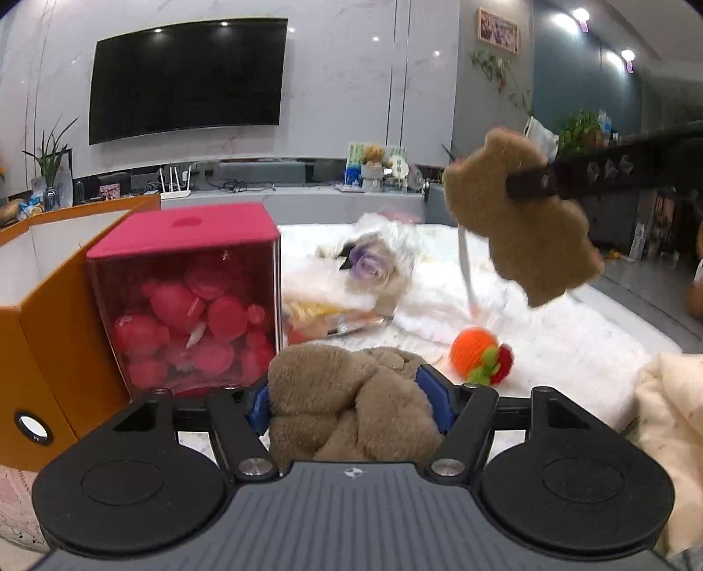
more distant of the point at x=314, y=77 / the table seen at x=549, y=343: the point at x=314, y=77
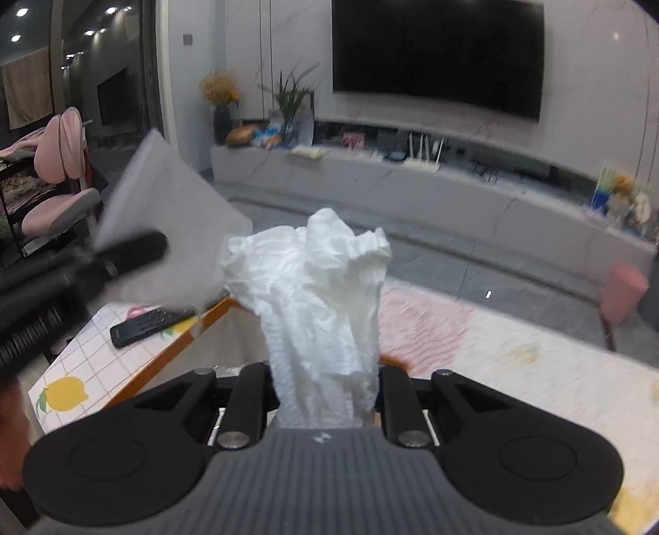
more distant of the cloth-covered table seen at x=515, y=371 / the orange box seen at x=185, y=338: the cloth-covered table
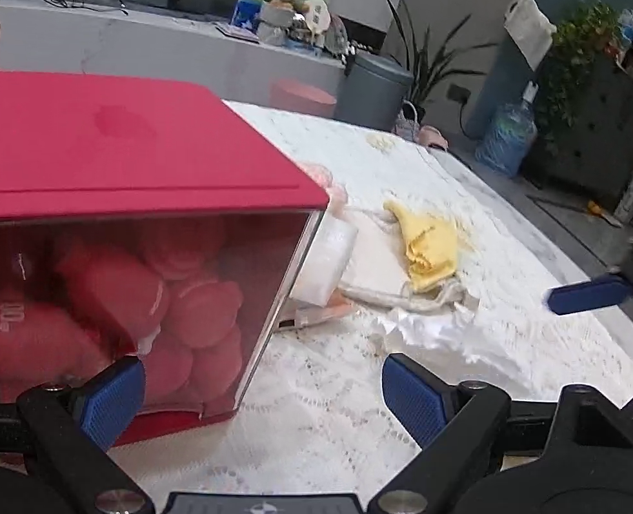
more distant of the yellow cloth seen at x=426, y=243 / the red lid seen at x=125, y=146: the yellow cloth
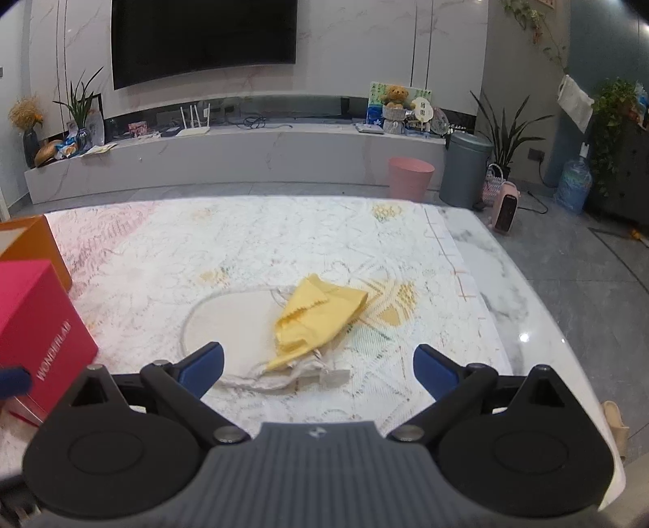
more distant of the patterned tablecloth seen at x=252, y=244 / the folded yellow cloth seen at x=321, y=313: the patterned tablecloth
